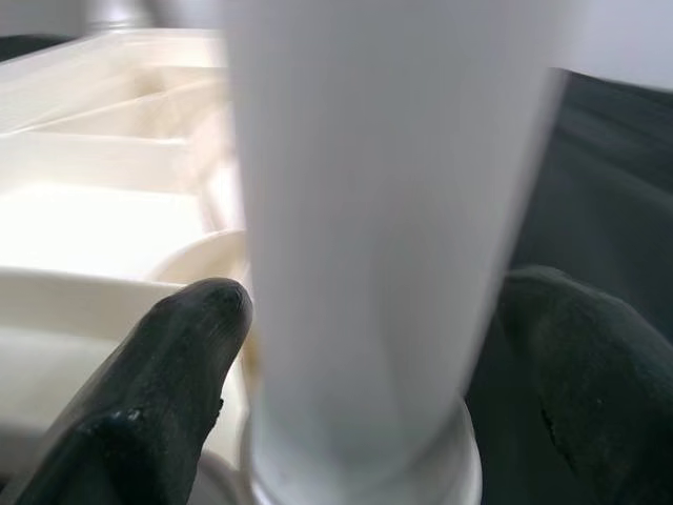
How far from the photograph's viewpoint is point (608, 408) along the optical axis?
6.4 centimetres

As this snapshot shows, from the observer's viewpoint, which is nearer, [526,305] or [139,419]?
[139,419]

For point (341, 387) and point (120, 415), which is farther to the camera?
point (341, 387)

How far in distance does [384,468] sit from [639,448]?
1.78 inches

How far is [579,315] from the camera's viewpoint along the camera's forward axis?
0.235 ft

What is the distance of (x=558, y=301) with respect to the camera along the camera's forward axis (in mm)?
77

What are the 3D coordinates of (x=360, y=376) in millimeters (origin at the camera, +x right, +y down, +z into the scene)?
(4, 23, 76)

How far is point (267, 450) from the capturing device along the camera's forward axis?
0.307 feet

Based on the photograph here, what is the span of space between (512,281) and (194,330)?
6.2cm

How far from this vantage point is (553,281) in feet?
0.268

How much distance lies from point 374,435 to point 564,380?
1.42 inches

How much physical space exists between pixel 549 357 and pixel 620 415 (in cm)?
1.7

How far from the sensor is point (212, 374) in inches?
3.01

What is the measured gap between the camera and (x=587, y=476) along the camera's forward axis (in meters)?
0.068

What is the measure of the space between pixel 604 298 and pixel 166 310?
3.05 inches

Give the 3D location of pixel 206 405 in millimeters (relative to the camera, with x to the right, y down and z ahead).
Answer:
(-22, 27, 73)

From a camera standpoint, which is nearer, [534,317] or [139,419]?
[139,419]

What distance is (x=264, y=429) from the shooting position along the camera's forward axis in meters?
0.095

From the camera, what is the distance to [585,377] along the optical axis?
7.0 centimetres

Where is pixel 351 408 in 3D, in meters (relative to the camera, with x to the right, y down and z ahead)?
(0.003, 0.030, 0.080)
